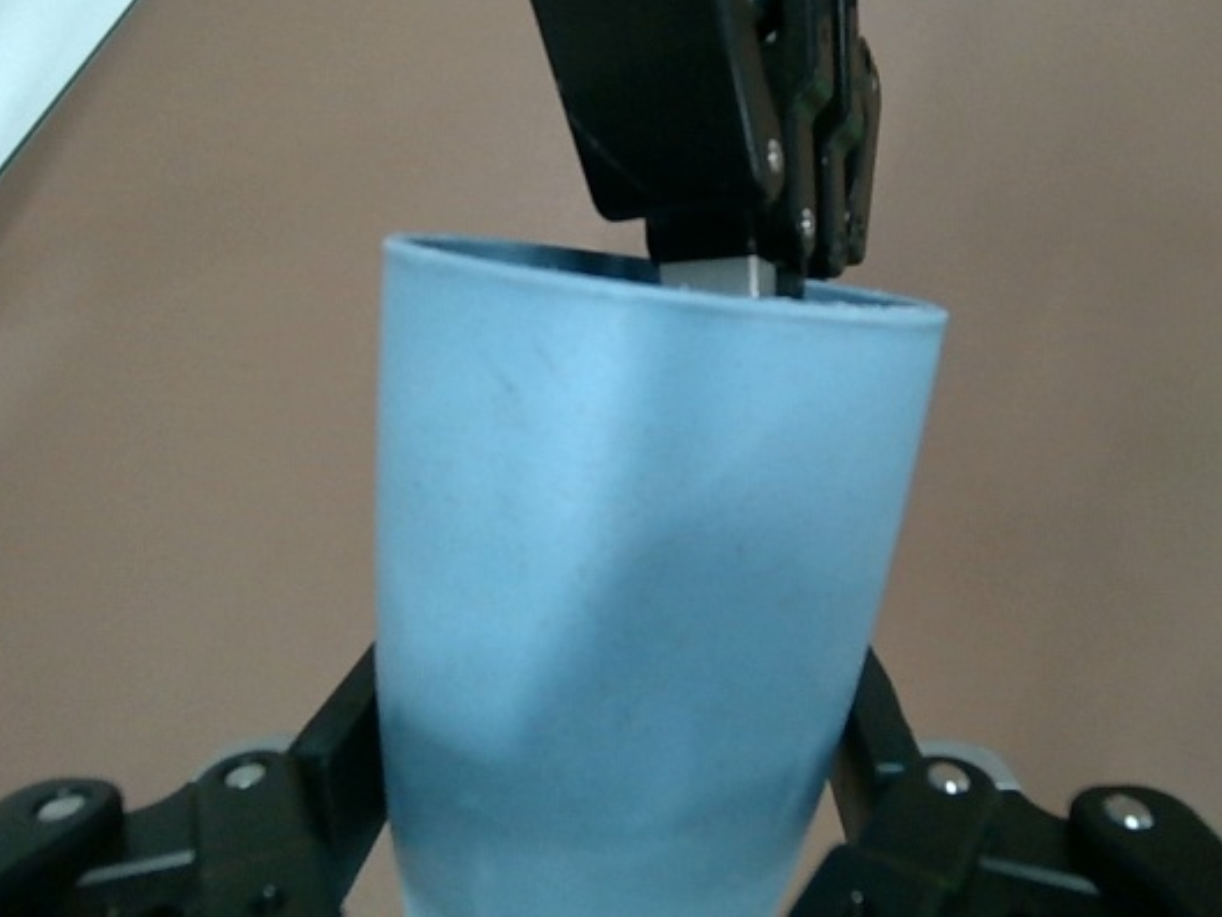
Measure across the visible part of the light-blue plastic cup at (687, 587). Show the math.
True span ≈ 6.8 cm
Edge pixels: (377, 574), (879, 596)
Span in pixels = √((879 - 377)² + (596 - 574)²) = 502 px
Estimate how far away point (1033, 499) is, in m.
0.62
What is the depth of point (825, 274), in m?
0.15
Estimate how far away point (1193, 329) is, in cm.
65.8
